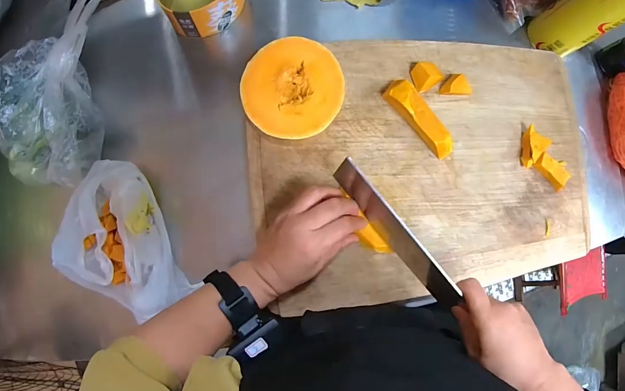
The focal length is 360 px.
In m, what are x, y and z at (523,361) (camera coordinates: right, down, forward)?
(0.174, 0.147, 0.245)

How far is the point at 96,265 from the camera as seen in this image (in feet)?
1.350

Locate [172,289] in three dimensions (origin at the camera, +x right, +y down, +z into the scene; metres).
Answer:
(-0.183, 0.115, 0.420)

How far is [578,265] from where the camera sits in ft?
3.151

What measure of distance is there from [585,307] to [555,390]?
155.4 centimetres

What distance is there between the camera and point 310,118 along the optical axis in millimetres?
381

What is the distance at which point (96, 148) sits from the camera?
16.40 inches

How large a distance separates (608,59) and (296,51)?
1.911 feet

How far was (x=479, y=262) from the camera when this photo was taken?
0.420m

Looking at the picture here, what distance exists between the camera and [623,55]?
42.8cm

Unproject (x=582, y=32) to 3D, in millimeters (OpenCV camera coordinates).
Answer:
(382, -253, 374)

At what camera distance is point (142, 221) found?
1.226 ft

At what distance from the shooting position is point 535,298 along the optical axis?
128.5cm

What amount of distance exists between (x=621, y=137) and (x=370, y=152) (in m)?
0.458

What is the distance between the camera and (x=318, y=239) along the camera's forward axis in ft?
1.131

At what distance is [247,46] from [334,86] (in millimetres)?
197
